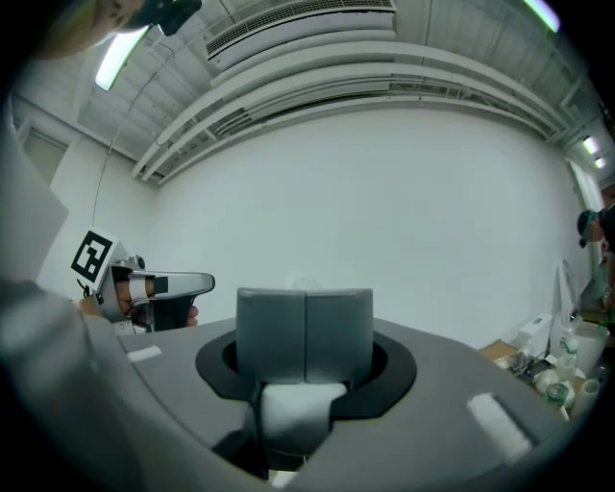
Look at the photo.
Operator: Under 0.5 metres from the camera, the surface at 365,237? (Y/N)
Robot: N
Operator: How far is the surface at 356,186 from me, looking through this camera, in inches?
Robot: It's about 30.8 inches away.
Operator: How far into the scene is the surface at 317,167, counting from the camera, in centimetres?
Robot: About 86.8 centimetres.
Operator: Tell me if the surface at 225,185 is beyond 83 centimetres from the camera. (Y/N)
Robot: Y
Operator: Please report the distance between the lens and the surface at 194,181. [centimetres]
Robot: 123.6 centimetres, roughly.
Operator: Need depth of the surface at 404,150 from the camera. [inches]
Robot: Its depth is about 29.0 inches.
